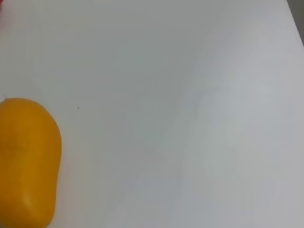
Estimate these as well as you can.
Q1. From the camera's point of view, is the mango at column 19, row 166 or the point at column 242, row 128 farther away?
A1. the point at column 242, row 128

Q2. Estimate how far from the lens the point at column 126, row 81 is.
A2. 49.1 cm

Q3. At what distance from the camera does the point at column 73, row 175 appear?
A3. 41.8 cm

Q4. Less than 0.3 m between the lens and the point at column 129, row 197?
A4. no

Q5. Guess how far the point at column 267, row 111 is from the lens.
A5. 47.1 cm

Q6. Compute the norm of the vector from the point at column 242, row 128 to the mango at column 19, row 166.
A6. 21.5 cm

